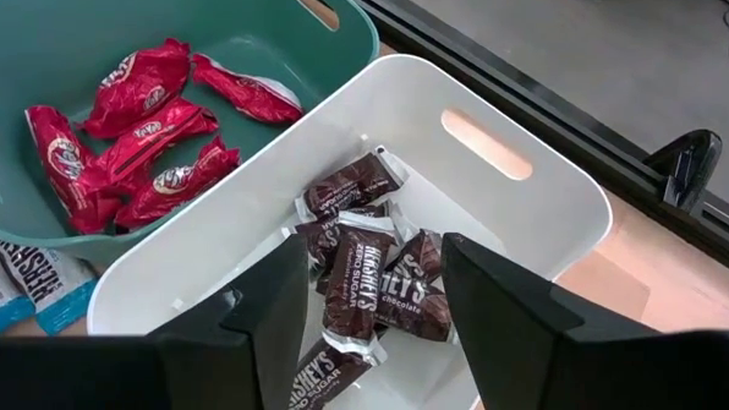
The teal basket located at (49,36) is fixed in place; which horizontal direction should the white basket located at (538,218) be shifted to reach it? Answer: left
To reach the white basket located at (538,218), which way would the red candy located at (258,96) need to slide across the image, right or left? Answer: right
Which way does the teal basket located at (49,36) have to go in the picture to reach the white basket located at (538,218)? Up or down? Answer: down
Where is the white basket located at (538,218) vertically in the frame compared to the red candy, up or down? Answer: down
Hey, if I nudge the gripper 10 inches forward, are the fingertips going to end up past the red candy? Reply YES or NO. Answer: YES
